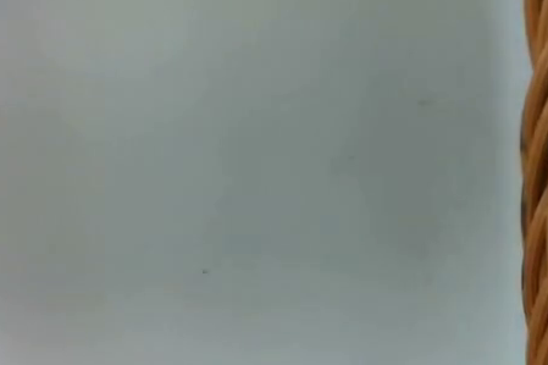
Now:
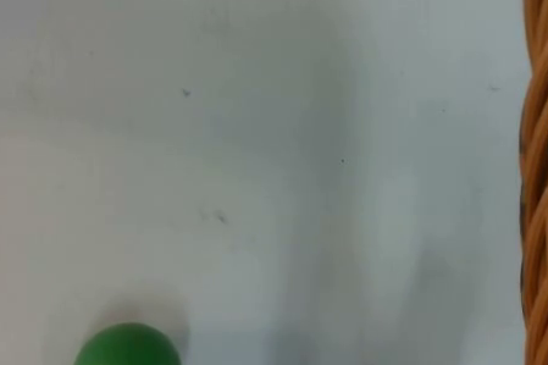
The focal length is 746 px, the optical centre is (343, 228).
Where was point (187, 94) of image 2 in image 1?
out of view
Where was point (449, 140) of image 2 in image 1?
[369, 193]
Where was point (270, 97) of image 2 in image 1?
[68, 210]
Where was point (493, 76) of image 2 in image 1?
[424, 84]
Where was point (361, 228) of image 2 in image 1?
[251, 350]
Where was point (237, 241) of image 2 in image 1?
out of view
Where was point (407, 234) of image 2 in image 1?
[322, 337]
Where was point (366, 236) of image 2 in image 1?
[260, 357]
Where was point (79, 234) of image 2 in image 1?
out of view
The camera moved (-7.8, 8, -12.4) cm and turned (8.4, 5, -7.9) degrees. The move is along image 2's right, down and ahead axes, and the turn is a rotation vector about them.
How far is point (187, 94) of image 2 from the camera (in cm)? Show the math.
In image 1: out of view, so can't triangulate
Estimated depth ≈ 34.0 cm
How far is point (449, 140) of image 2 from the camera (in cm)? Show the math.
In image 1: (369, 193)
Lens distortion: small
Corrected for the turn = (369, 193) rotated by (-8.4, -5, 7.9) degrees = (301, 302)
Disparity in y = 302 - 140 = 162 px
Pixels from centre = 302 - 228 = 74 px
Depth = (focal length * move down - pixels from centre * move ahead) / disparity = (746 * 8 - 74 * (-12.4)) / 162 = (5968 - (-917.6)) / 162 = 6885.6 / 162 = 42.5 cm
